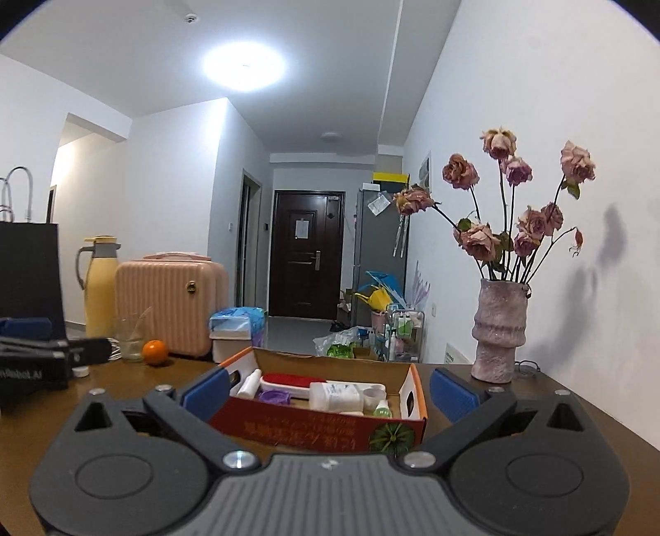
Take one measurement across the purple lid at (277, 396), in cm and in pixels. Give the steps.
Physical size ~ 5.4 cm
Endpoints: (259, 394), (290, 398)
Size in the image = sqrt((290 - 259)**2 + (398 - 394)**2) = 31 px
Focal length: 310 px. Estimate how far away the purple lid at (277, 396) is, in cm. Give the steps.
Distance from the camera = focal length * physical size / size in the image = 310 * 5.4 / 31 = 54.0 cm
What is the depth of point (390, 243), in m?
3.201
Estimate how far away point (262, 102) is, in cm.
285.9
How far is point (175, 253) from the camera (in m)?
0.757
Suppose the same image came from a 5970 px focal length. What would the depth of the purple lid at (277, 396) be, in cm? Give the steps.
Distance from the camera = focal length * physical size / size in the image = 5970 * 5.4 / 31 = 1039.9 cm
